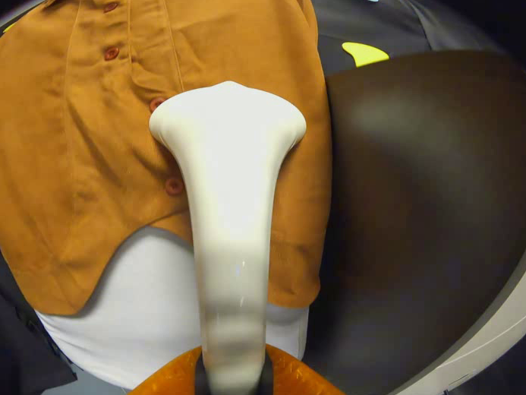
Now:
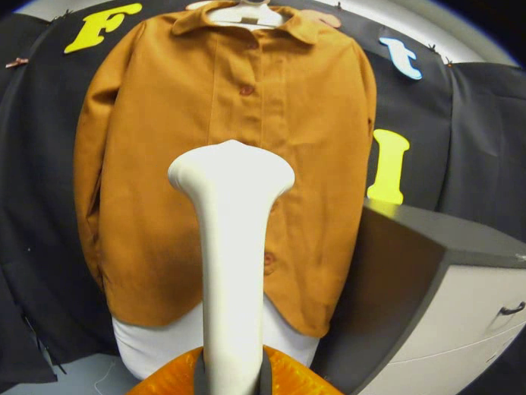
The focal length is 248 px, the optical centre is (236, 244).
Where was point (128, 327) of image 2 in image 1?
[51, 318]
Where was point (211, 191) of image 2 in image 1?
moved
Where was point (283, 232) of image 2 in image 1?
hidden
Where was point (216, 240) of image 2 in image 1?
moved
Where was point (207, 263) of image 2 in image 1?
moved
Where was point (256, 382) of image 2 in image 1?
on the gripper
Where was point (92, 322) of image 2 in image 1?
hidden
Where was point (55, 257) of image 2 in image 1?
hidden
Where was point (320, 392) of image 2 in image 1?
on the gripper
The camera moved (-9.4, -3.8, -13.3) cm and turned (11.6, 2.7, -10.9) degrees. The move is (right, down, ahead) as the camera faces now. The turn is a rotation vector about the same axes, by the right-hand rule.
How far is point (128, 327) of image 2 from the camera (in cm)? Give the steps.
Match in image 1: (51, 318)
Lens distortion: too large to triangulate
Estimated depth ≈ 32.8 cm
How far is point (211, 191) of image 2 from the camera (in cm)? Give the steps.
Match in image 1: it moved, so can't triangulate
Estimated depth ≈ 13.0 cm
